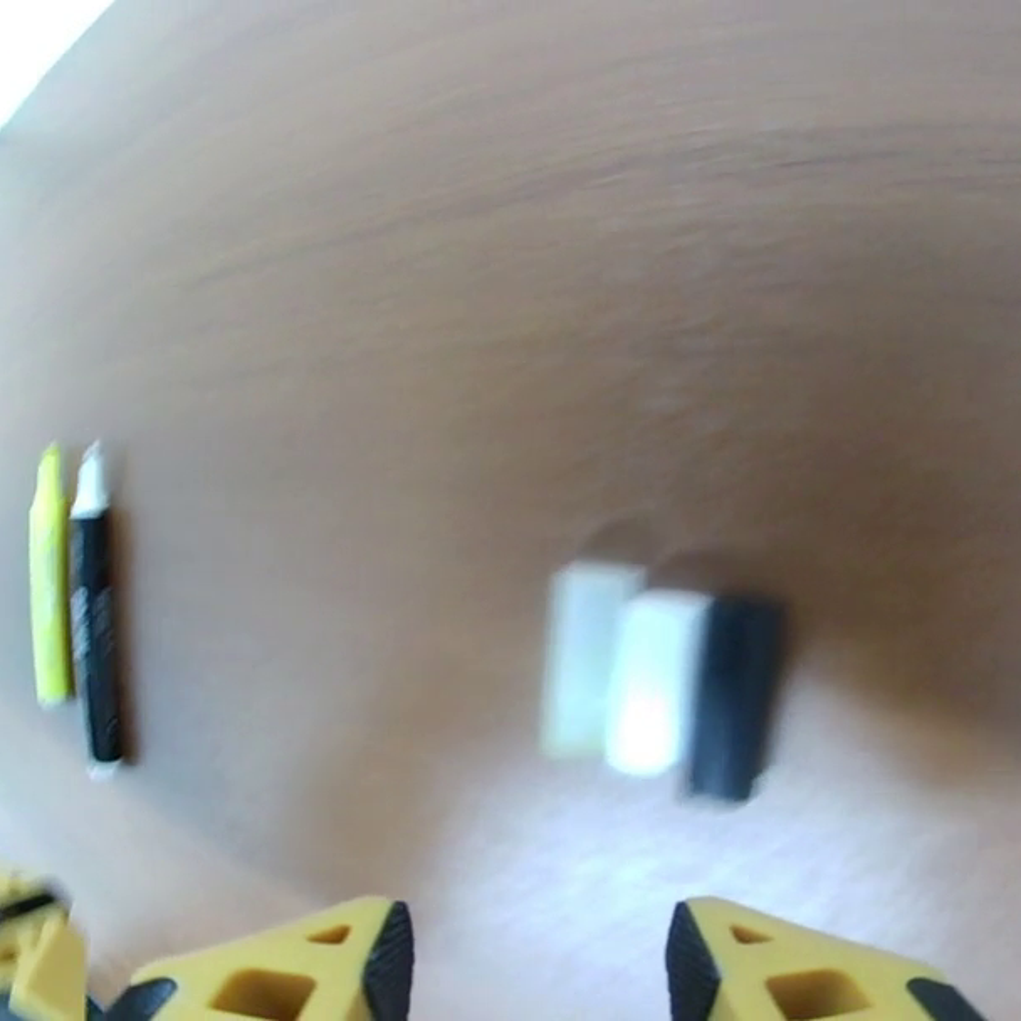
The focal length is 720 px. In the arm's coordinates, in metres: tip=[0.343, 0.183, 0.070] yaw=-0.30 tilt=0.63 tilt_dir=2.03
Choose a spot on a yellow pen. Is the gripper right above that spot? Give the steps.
Yellow pen: pixel (49, 608)
Where the gripper would land: (695, 785)
Gap right in the picture ≈ -0.285 m
Gap up in the picture ≈ 0.022 m
Picture right, in the arm's axes = (cos(yaw), sin(yaw)) = (cos(-0.30), sin(-0.30)) = (0.955, -0.296)
Picture up, in the arm's axes = (-sin(yaw), cos(yaw)) = (0.296, 0.955)
Move = gap right × picture right + gap up × picture up = -0.285 × (0.955, -0.296) + 0.022 × (0.296, 0.955) = (-0.266, 0.105) m
Goal = tip + move = (0.343, 0.183) + (-0.266, 0.105) = (0.077, 0.288) m
Length of the move = √((-0.266)² + 0.105²) = 0.286 m
Lined up (within 0.02 m)? 0.286 ≥ 0.02, so no
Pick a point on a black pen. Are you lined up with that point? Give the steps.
Black pen: pixel (91, 533)
Where the gripper would land: (695, 785)
Gap right in the picture ≈ -0.231 m
Gap up in the picture ≈ 0.055 m
Picture right, in the arm's axes = (cos(yaw), sin(yaw)) = (cos(-0.30), sin(-0.30)) = (0.955, -0.296)
Picture up, in the arm's axes = (-sin(yaw), cos(yaw)) = (0.296, 0.955)
Move = gap right × picture right + gap up × picture up = -0.231 × (0.955, -0.296) + 0.055 × (0.296, 0.955) = (-0.204, 0.121) m
Goal = tip + move = (0.343, 0.183) + (-0.204, 0.121) = (0.139, 0.304) m
Length of the move = √((-0.204)² + 0.121²) = 0.237 m
Lined up (within 0.02 m)? 0.237 ≥ 0.02, so no
